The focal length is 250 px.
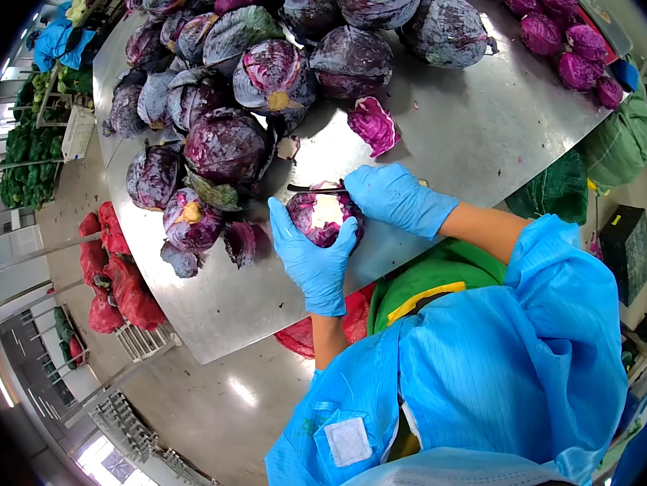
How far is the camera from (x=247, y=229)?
0.495m

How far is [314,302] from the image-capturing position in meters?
0.336

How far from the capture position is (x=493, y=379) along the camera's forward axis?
5.76 inches

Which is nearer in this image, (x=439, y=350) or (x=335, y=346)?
(x=439, y=350)

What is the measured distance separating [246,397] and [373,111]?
7.535 ft

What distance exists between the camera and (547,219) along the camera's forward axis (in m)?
0.197

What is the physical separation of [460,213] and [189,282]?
617 millimetres

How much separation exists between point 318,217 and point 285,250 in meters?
0.065

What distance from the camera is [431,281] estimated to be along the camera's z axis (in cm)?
39.4

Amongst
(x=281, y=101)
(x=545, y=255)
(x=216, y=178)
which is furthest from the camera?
(x=216, y=178)

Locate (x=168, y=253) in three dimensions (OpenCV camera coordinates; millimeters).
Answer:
(-395, 29, 546)

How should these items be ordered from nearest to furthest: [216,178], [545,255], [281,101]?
[545,255] < [281,101] < [216,178]

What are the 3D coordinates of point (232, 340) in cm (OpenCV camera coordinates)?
(-24.2, 25.6, 58.8)

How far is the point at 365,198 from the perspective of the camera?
1.015 ft

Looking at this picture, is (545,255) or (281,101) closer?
(545,255)

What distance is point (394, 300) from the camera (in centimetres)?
42.3

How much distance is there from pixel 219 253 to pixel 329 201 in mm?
326

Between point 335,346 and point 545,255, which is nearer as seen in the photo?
point 545,255

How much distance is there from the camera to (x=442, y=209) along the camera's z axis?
27.5cm

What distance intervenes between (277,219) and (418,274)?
27.7 centimetres

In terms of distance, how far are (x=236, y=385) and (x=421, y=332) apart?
2.154 meters

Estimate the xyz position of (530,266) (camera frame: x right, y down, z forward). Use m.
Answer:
(0.214, 0.026, 0.191)

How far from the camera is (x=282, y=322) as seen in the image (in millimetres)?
538
